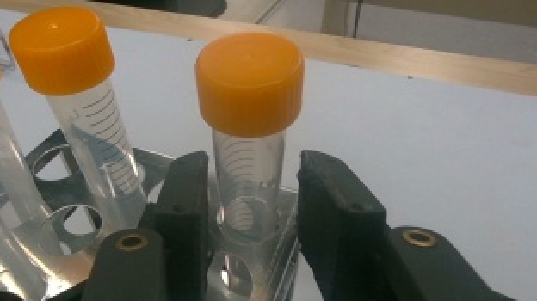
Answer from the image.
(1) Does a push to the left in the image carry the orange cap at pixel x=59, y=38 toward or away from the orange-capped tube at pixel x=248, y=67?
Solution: away from
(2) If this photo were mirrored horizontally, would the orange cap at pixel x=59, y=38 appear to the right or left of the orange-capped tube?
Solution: right
